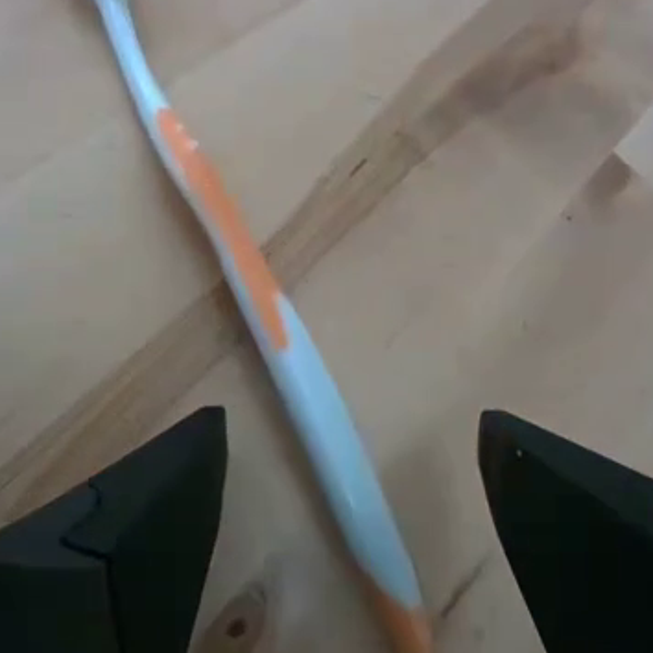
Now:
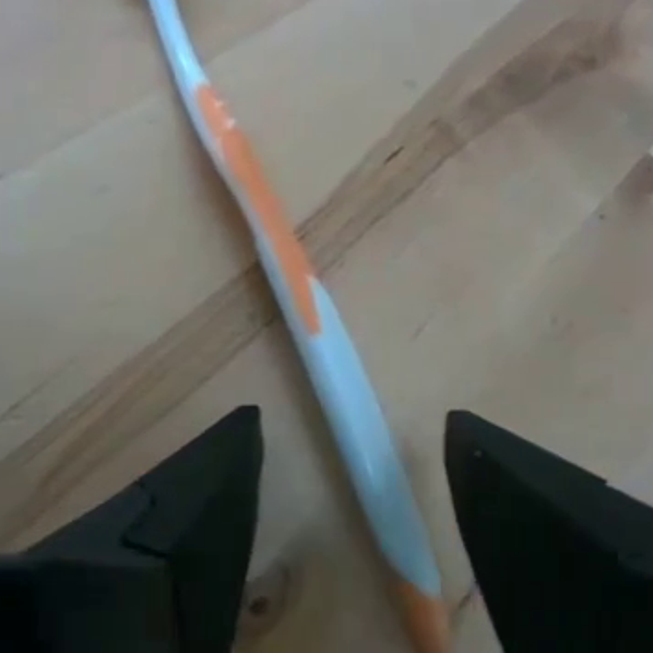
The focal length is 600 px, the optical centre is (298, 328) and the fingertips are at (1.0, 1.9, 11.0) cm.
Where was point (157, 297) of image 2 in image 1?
[125, 323]
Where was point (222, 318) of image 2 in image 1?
[190, 338]
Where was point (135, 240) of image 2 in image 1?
[102, 268]
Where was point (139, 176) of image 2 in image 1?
[103, 203]
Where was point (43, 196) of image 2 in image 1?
[9, 232]
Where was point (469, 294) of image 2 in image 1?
[439, 301]
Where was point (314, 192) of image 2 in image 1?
[279, 208]
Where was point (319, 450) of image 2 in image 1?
[293, 465]
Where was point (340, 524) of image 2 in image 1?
[317, 538]
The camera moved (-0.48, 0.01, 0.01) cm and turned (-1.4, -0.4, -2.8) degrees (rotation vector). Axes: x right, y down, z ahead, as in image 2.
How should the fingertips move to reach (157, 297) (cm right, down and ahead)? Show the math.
In image 1: (125, 323)
Lens distortion: small
Without the rotation = (125, 323) rotated by (1.4, 0.4, 2.8) degrees = (130, 300)
Disparity in x = 130 − 157 = -27 px
Pixels from centre = 130 − 298 = -168 px
Depth = (focal length × move right − pixels from centre × move ahead) / disparity = (600 × (-0.48) − (-168) × 0.01) / (-27) = (-288 − (-1.68)) / (-27) = -286.32 / (-27) = 10.6 cm
Right of the camera = (x − centre x) × depth / focal length = (157 − 298) × 10.6 / 600 = -2.5 cm
Down from the camera = (y − centre y) × depth / focal length = (297 − 328) × 10.6 / 600 = -0.5 cm
Offset = (right, down, depth) − fingertips = (-2.5, -0.5, 10.6) − (1.0, 1.9, 11.0) = (-3.5, -2.4, -0.4) cm
Between the fingers? no
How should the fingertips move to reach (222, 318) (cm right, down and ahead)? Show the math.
In image 1: (190, 338)
Lens distortion: small
Without the rotation = (190, 338) rotated by (1.4, 0.4, 2.8) degrees = (194, 318)
Disparity in x = 194 − 222 = -28 px
Pixels from centre = 194 − 298 = -104 px
Depth = (focal length × move right − pixels from centre × move ahead) / disparity = (600 × (-0.48) − (-104) × 0.01) / (-28) = (-288 − (-1.04)) / (-28) = -286.96 / (-28) = 10.2 cm
Right of the camera = (x − centre x) × depth / focal length = (222 − 298) × 10.2 / 600 = -1.3 cm
Down from the camera = (y − centre y) × depth / focal length = (318 − 328) × 10.2 / 600 = -0.2 cm
Offset = (right, down, depth) − fingertips = (-1.3, -0.2, 10.2) − (1.0, 1.9, 11.0) = (-2.3, -2.1, -0.8) cm
Between the fingers? no
